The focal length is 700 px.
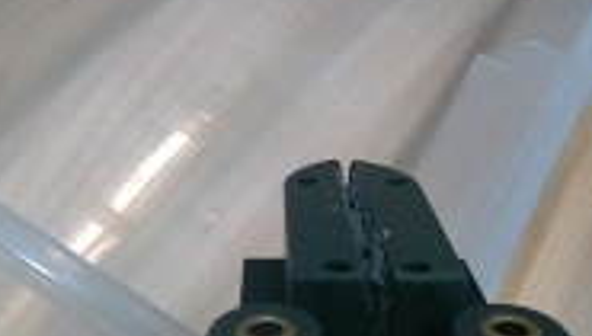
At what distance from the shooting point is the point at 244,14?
29.2 cm

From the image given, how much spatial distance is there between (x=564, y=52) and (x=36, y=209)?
16.1cm

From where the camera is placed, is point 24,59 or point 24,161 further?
point 24,59

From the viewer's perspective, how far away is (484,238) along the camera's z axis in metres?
0.108

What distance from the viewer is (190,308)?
0.684 feet

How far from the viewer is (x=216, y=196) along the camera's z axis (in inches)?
9.25

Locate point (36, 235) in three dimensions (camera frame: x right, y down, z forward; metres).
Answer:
(-0.037, 0.010, 0.099)

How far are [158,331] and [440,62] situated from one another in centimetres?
23.5

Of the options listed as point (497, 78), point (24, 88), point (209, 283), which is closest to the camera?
point (497, 78)

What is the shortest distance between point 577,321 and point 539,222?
0.130ft

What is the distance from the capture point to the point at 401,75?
285 mm

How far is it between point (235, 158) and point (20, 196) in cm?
7.2

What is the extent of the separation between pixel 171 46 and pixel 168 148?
5.0 centimetres

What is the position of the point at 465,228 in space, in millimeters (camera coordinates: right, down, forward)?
(28, 10, 116)

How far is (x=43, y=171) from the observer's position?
23.0cm

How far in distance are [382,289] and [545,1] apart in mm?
283

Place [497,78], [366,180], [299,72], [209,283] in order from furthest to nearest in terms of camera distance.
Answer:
1. [299,72]
2. [209,283]
3. [497,78]
4. [366,180]

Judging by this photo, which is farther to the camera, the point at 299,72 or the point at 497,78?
the point at 299,72

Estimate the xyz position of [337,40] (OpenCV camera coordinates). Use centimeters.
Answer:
(1.7, -5.2, 29.2)

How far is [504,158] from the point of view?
136mm

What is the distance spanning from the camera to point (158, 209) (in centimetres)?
22.8

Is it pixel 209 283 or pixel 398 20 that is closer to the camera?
pixel 209 283

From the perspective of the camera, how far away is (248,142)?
0.824ft
